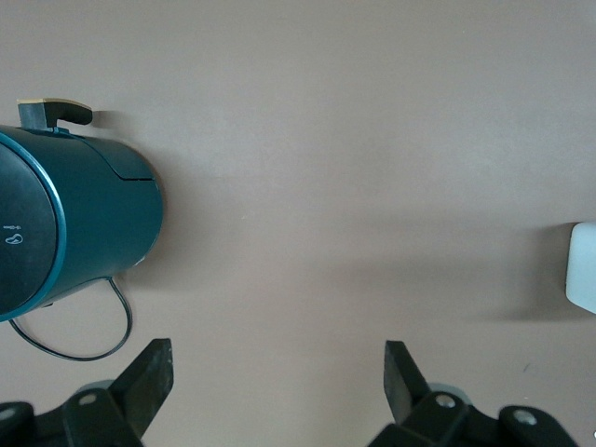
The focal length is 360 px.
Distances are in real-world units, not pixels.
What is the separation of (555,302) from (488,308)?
0.384ft

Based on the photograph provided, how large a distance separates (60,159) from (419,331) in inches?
23.41

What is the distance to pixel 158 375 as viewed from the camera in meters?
0.14

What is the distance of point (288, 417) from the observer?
66.1cm

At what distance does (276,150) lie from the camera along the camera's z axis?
23.71 inches

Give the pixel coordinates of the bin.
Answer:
(583, 266)

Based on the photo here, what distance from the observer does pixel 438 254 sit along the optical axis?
24.37 inches

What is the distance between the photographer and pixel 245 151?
603 mm

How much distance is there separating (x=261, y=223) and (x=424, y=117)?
0.32 meters

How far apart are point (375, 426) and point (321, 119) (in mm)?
557

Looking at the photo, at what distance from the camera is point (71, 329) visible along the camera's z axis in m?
0.65

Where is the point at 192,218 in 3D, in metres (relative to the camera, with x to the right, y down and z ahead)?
(-0.186, -0.016, 0.619)

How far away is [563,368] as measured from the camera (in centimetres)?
64.0

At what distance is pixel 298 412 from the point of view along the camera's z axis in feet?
2.16

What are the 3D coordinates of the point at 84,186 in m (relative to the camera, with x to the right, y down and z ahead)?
(-0.252, -0.048, 0.417)

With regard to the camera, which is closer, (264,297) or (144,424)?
(144,424)

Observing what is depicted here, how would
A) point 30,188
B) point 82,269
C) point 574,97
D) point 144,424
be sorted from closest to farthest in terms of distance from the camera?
1. point 144,424
2. point 30,188
3. point 82,269
4. point 574,97
